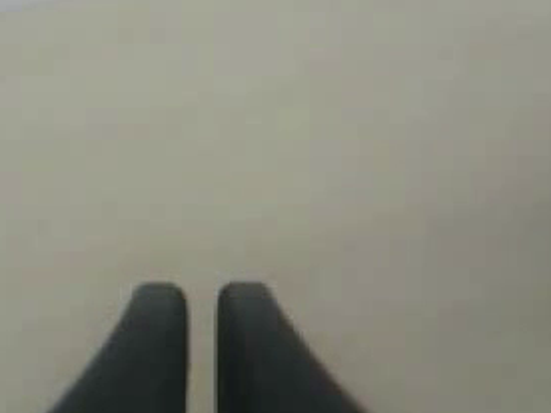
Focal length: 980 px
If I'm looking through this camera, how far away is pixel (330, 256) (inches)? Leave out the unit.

16.6

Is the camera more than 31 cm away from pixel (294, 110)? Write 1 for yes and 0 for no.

1

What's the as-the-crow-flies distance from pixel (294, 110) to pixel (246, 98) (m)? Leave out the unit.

0.034

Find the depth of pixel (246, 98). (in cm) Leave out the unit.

53.7

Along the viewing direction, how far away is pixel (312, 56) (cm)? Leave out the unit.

55.9

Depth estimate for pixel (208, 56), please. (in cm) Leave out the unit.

58.7

